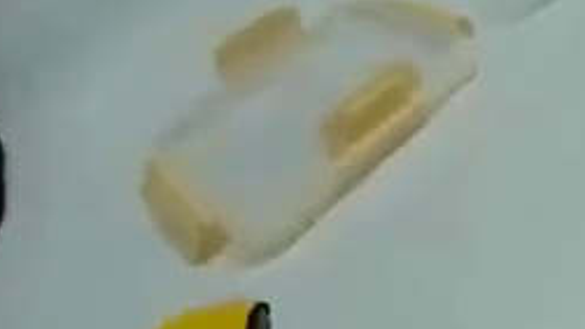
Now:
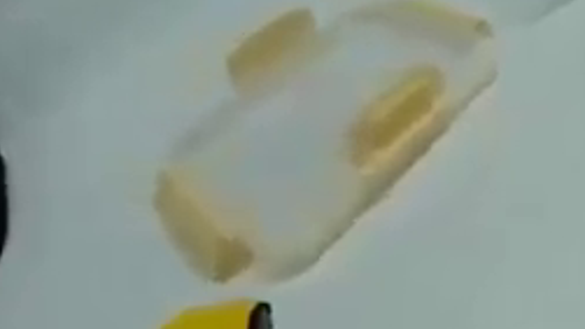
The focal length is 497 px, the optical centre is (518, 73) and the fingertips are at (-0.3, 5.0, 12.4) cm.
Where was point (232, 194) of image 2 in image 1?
[216, 184]
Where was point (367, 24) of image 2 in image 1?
[356, 20]
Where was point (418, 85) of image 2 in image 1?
[393, 80]
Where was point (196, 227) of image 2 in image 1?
[182, 216]
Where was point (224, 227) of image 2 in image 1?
[204, 213]
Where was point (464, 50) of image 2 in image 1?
[442, 47]
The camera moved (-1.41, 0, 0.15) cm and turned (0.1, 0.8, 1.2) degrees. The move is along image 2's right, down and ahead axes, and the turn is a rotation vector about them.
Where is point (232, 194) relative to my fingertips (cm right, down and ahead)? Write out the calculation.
Match in image 1: (216, 184)
Lens distortion: too large to triangulate
Estimated depth: about 19.9 cm
Right of the camera: about -13.3 cm
Down from the camera: about 5.6 cm
From the fingertips = (right, down, depth) - fingertips = (-13.3, 5.6, 19.9) - (-0.3, 5.0, 12.4) = (-13.0, 0.6, 7.5) cm
Is that point where the fingertips would close? no
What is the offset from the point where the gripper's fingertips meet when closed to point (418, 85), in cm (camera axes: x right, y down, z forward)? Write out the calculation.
Match in image 1: (393, 80)
Lens distortion: small
Corrected for the turn = (393, 80) rotated by (-0.1, -0.8, -1.2) degrees = (386, 84)
Disparity in x = 386 - 418 = -32 px
Pixels from centre = 386 - 518 = -132 px
Depth = (focal length * move right - pixels from centre * move ahead) / disparity = (497 * (-1.41) - (-132) * 0.15) / (-32) = (-700.77 - (-19.8)) / (-32) = -680.97 / (-32) = 21.3 cm
Right of the camera = (x - centre x) * depth / focal length = (418 - 518) * 21.3 / 497 = -4.3 cm
Down from the camera = (y - centre y) * depth / focal length = (85 - 73) * 21.3 / 497 = 0.5 cm
From the fingertips = (right, down, depth) - fingertips = (-4.3, 0.5, 21.3) - (-0.3, 5.0, 12.4) = (-4.0, -4.5, 8.9) cm
Is that point where the fingertips would close? no
